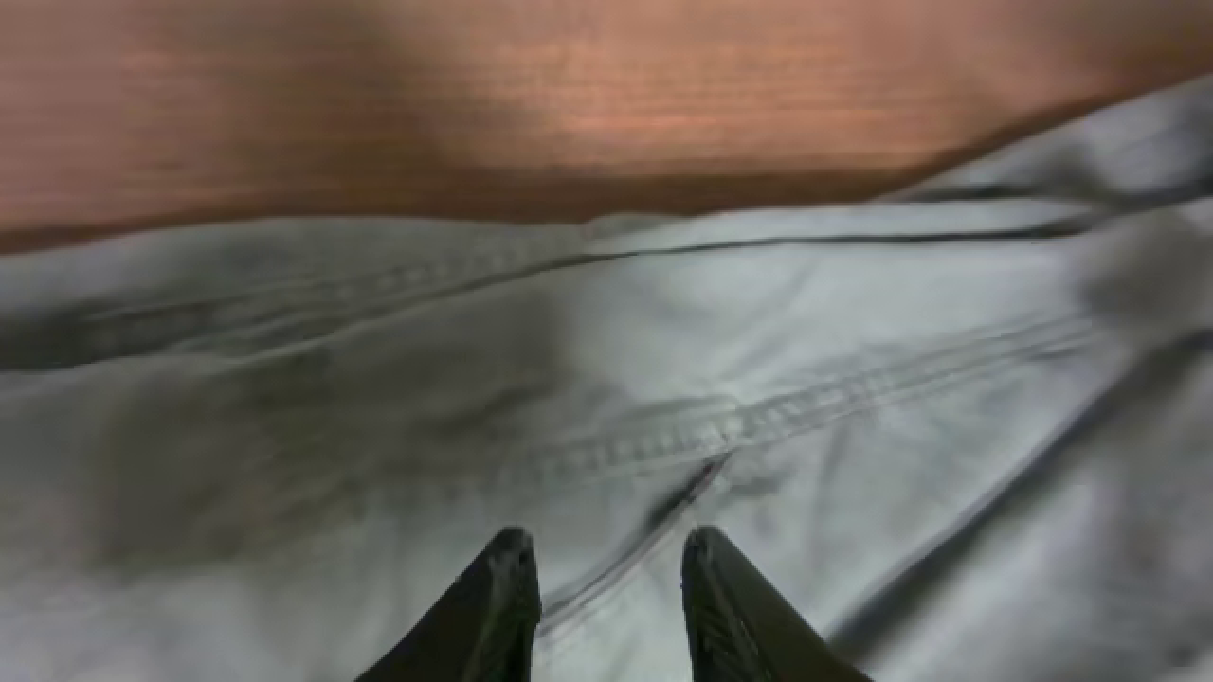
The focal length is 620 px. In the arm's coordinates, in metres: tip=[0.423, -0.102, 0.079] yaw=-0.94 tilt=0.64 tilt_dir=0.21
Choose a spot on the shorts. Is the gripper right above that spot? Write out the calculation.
Shorts: at (796, 323)
Going straight down, the gripper lands at: (521, 491)
Error right in the image ≈ 0.091 m
Error up in the image ≈ 0.054 m
Image right, in the arm's axes = (cos(yaw), sin(yaw)) = (cos(-0.94), sin(-0.94)) = (0.590, -0.808)
Image up, in the arm's axes = (-sin(yaw), cos(yaw)) = (0.808, 0.590)
Move = error right × image right + error up × image up = 0.091 × (0.590, -0.808) + 0.054 × (0.808, 0.590) = (0.097, -0.042) m
Goal = tip + move = (0.423, -0.102) + (0.097, -0.042) = (0.520, -0.144) m
Distance to move = √(0.097² + (-0.042)²) = 0.106 m
Lined up (within 0.02 m)? 0.106 ≥ 0.02, so no
